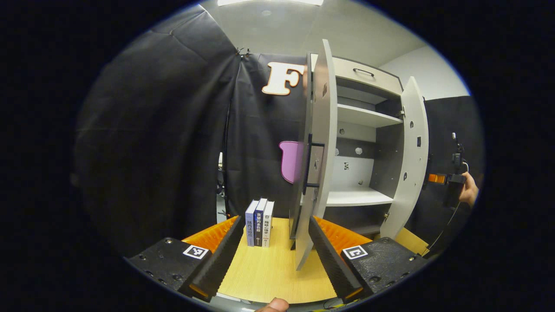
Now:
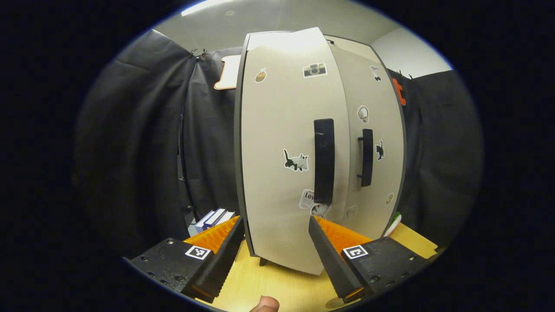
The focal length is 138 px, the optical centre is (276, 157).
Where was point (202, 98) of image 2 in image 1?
[247, 97]
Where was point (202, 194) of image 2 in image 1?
[239, 185]
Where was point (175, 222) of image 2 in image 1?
[208, 211]
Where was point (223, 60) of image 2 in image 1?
[269, 65]
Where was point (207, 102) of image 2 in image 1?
[251, 102]
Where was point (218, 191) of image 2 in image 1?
[252, 184]
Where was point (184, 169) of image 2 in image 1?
[225, 161]
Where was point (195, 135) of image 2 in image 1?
[240, 131]
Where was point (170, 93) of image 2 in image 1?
[220, 88]
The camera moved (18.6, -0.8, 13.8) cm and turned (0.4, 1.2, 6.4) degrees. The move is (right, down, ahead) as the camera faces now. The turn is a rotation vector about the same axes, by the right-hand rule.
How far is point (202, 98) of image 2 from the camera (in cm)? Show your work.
Same point in image 1: (247, 97)
Lens distortion: too large to triangulate
Estimated depth ~ 64.3 cm
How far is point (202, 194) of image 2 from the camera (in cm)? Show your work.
Same point in image 1: (239, 185)
Lens distortion: too large to triangulate
Estimated depth ~ 67.0 cm
